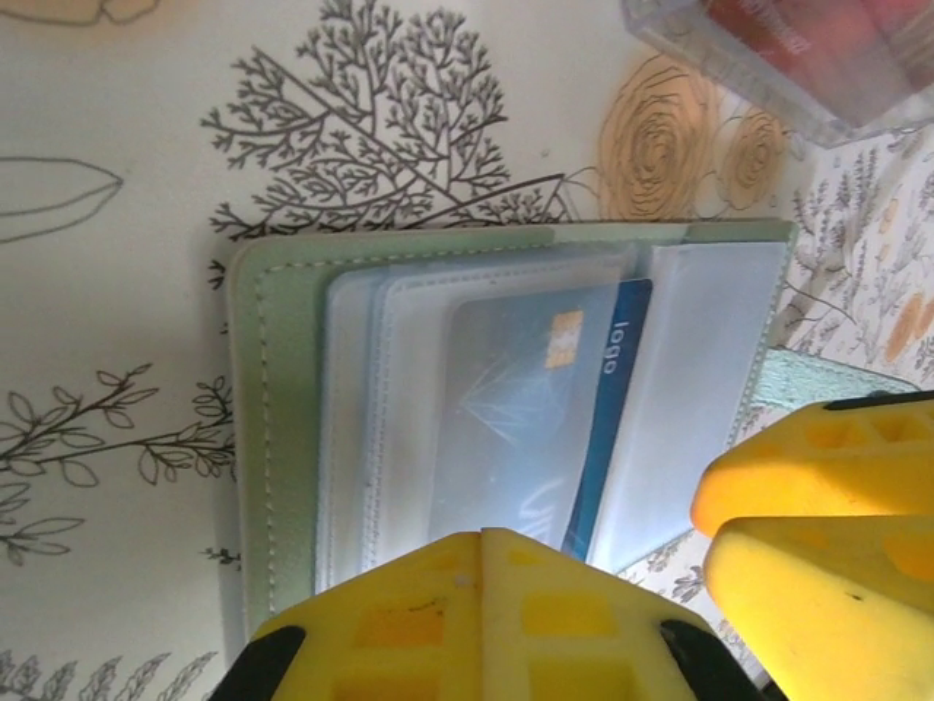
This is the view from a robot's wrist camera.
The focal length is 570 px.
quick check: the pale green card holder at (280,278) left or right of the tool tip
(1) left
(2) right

(1)

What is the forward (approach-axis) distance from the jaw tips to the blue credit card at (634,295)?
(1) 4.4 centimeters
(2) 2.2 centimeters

(1)

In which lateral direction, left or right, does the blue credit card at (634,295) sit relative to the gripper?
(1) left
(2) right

(2)

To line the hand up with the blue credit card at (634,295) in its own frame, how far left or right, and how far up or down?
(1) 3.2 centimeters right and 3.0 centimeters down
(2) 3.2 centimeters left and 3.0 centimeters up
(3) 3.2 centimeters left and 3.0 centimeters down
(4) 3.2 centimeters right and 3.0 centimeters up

(4)

